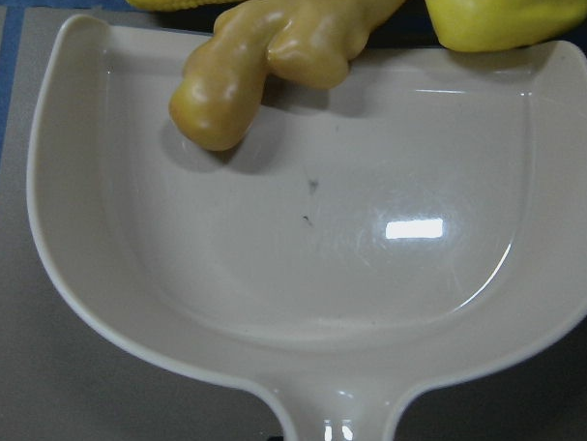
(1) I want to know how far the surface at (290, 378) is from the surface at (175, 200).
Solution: about 0.102 m
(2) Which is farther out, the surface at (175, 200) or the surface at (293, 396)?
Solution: the surface at (175, 200)
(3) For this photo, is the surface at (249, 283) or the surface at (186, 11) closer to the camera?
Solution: the surface at (249, 283)
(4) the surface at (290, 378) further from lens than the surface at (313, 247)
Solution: nope
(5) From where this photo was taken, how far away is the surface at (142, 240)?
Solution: about 0.211 m
